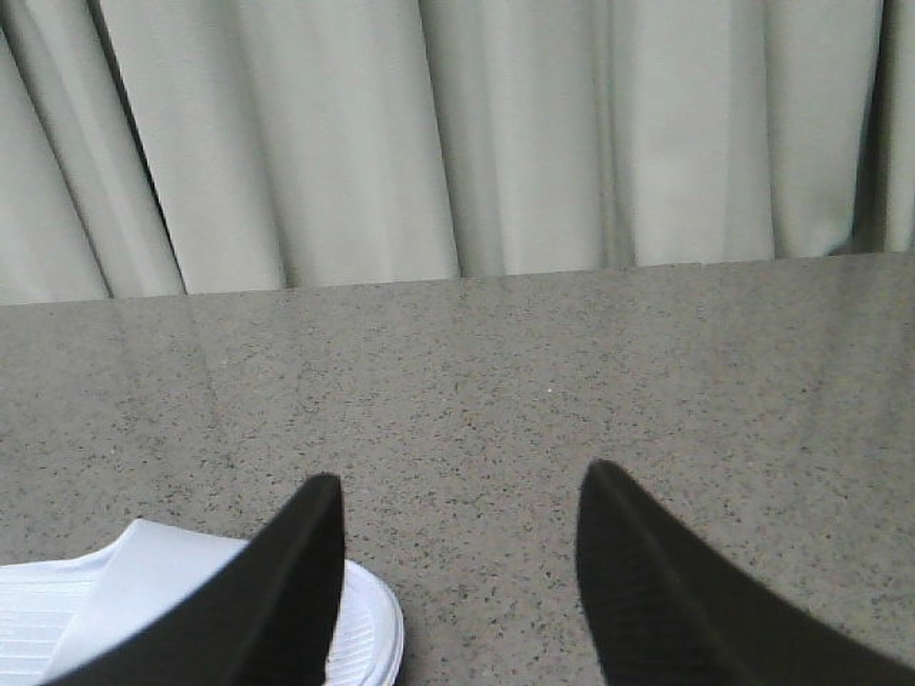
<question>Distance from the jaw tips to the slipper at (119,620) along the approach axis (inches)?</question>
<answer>4.6</answer>
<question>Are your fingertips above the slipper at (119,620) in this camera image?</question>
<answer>yes</answer>
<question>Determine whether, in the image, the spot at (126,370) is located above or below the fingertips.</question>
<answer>above</answer>
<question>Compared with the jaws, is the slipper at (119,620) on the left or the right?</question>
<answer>left</answer>
